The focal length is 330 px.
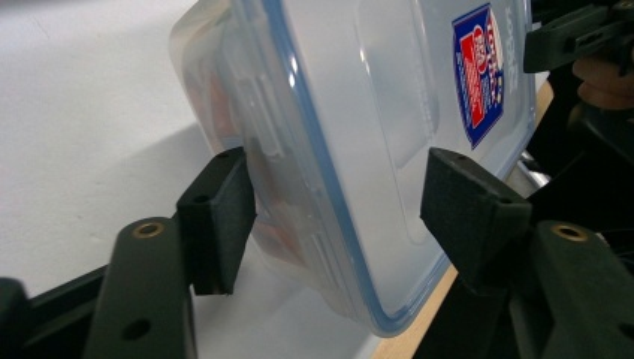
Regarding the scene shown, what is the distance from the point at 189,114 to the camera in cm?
16.1

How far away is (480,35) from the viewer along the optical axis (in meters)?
0.18

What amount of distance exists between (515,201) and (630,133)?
40.4cm

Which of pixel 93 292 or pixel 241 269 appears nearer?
pixel 93 292

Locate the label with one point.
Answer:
(483,71)

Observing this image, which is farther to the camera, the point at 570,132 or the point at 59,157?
the point at 570,132

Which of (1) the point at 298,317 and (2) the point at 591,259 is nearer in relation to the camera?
(2) the point at 591,259

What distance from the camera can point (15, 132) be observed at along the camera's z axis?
12.5 cm

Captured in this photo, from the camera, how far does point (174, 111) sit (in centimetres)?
15.8

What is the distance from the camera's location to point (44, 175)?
124mm

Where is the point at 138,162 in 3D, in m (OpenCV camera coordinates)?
(-0.078, -0.008, 0.142)

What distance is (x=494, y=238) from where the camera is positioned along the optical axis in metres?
0.07

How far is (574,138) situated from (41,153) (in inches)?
18.38

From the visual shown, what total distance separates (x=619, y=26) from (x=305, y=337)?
227mm

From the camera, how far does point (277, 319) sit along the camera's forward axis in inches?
5.67

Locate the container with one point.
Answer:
(374, 112)

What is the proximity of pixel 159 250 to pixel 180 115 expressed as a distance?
0.11 m

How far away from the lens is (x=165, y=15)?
0.18 meters

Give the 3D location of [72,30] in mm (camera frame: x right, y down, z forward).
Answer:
(-114, -69, 150)
